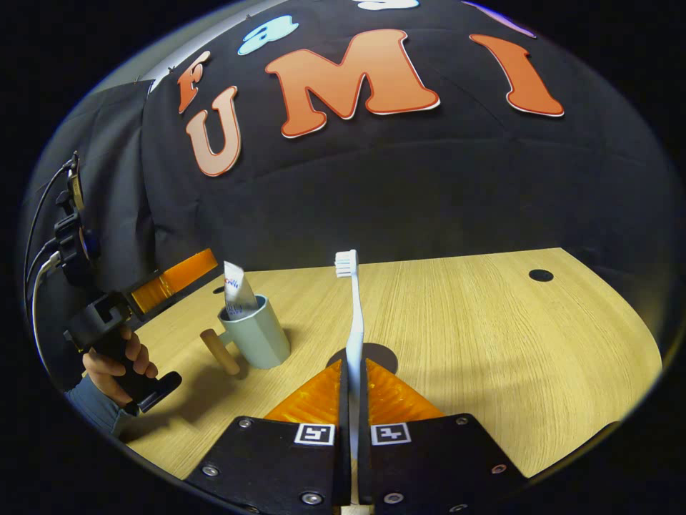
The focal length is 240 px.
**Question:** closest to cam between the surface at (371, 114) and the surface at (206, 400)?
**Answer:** surface at (206, 400)

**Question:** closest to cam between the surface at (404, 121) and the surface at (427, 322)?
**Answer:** surface at (427, 322)

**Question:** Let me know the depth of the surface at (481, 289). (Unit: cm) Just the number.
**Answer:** 35.6

